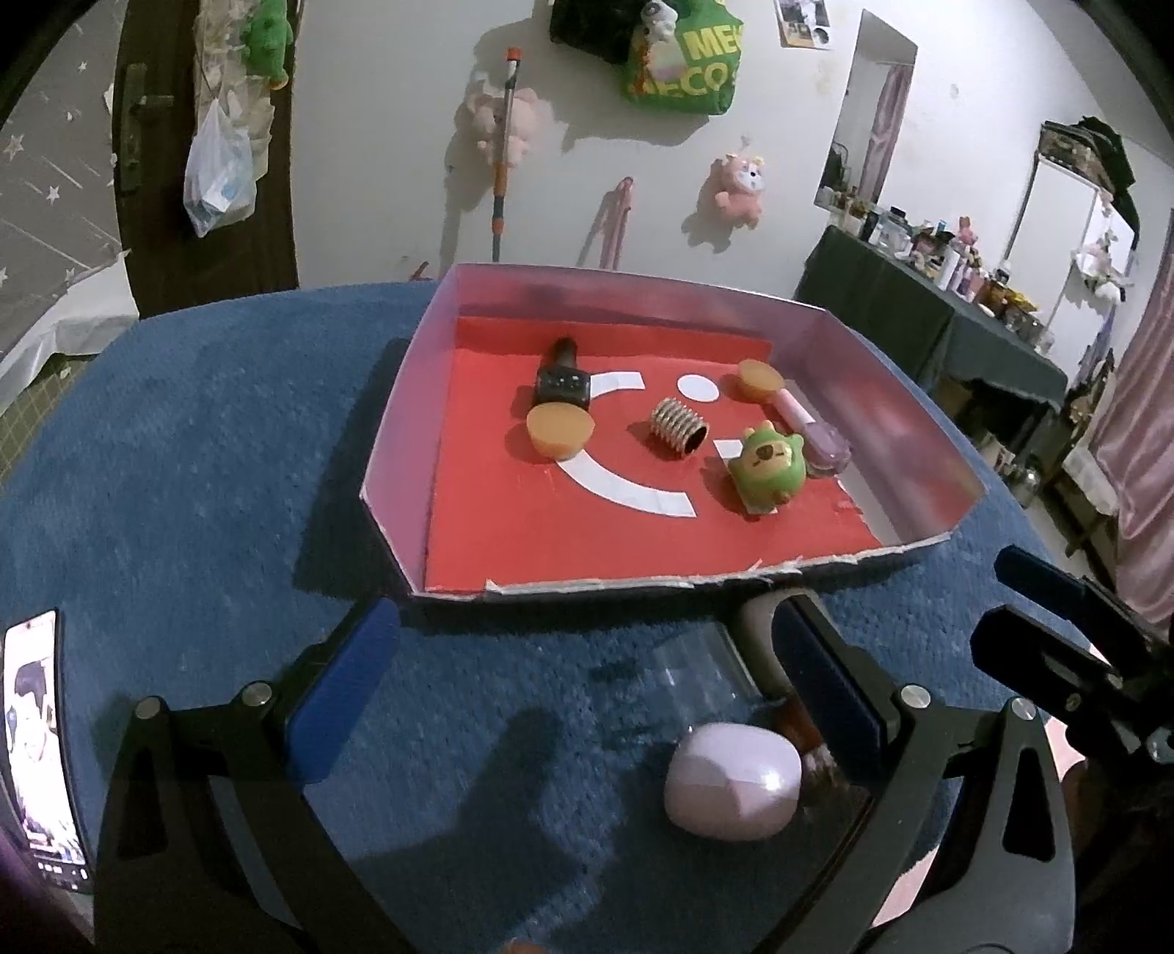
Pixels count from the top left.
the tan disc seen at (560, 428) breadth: 3.5 cm.
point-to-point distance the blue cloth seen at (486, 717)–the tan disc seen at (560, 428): 15.3 cm.
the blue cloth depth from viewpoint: 14.9 cm.
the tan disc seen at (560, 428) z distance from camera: 24.8 cm.
